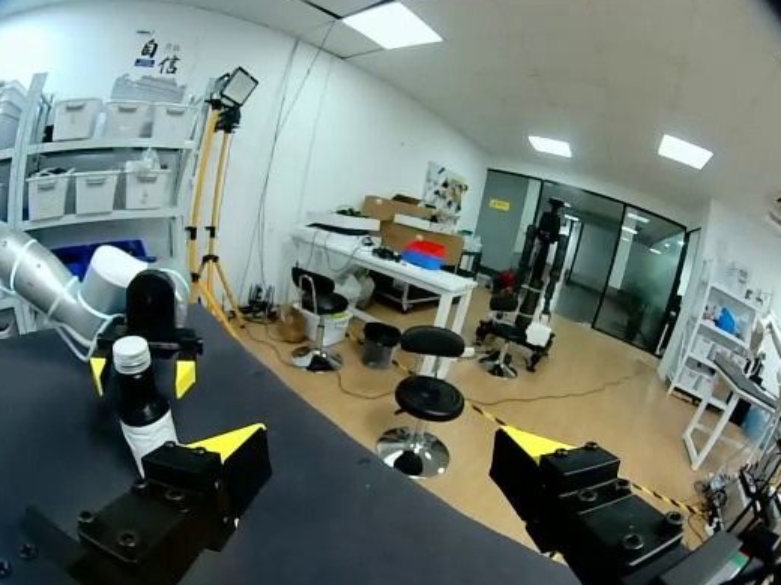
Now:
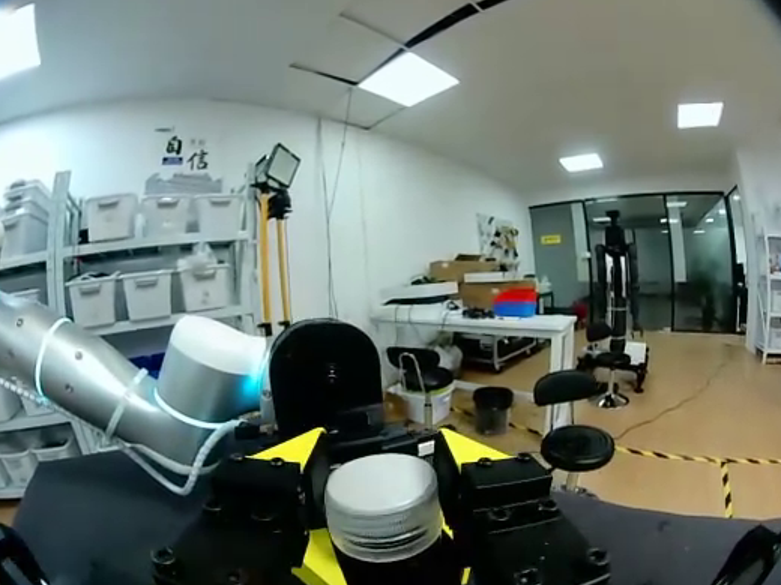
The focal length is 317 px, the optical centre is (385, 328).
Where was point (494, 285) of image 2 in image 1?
[420, 232]
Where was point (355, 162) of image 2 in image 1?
[320, 87]
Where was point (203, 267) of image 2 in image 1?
[147, 171]
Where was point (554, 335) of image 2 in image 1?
[445, 293]
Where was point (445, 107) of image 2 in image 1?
[424, 58]
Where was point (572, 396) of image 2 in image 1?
[435, 352]
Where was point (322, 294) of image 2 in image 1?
[253, 205]
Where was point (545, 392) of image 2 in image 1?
[409, 341]
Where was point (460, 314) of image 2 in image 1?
[370, 251]
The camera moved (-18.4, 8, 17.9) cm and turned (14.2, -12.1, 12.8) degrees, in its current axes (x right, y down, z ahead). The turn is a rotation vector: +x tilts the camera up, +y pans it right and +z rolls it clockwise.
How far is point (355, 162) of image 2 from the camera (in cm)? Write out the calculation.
Match in image 1: (320, 87)
Lens distortion: too large to triangulate
Depth ≈ 251.1 cm
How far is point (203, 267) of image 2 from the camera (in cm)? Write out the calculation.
Match in image 1: (147, 171)
Lens distortion: too large to triangulate
Depth ≈ 139.7 cm
